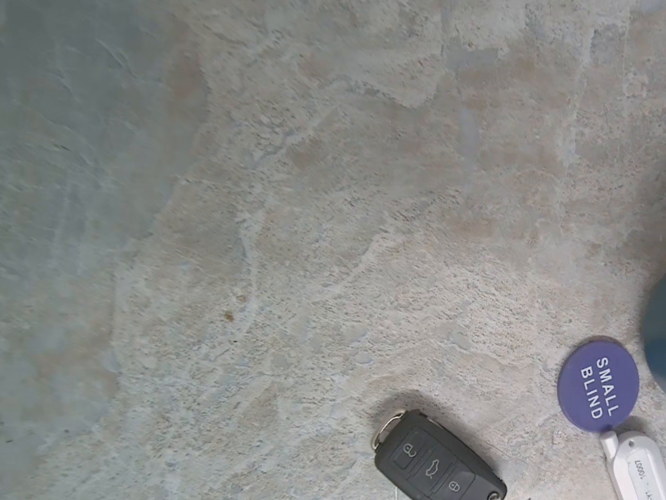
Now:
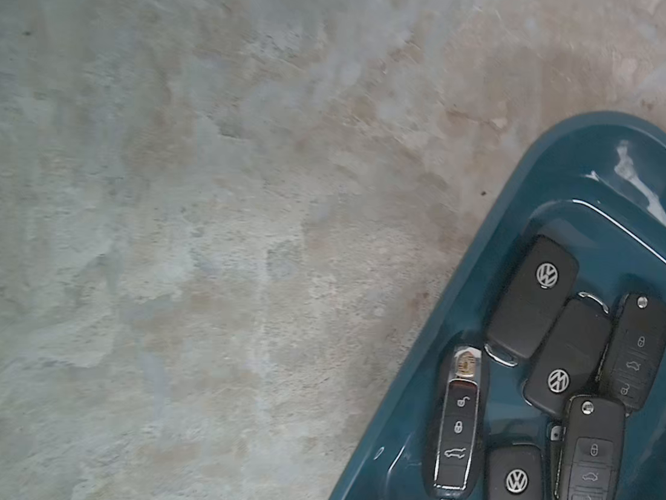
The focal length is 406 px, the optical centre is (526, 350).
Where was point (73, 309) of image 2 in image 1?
[406, 35]
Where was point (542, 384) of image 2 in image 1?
out of view
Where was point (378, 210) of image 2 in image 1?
out of view
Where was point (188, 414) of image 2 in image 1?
[492, 187]
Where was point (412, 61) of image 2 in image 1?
out of view
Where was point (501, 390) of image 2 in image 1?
out of view
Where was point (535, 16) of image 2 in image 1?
out of view
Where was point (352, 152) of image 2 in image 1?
out of view
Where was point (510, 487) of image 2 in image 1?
out of view
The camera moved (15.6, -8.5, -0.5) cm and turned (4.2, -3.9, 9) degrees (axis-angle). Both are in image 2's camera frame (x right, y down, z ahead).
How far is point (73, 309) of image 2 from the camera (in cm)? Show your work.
Match in image 1: (406, 35)
Lens distortion: small, but non-square pixels can throw off triangulation
Depth: about 19.0 cm
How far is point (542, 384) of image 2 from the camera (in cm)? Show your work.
Match in image 1: out of view, so can't triangulate
Depth: about 21.5 cm
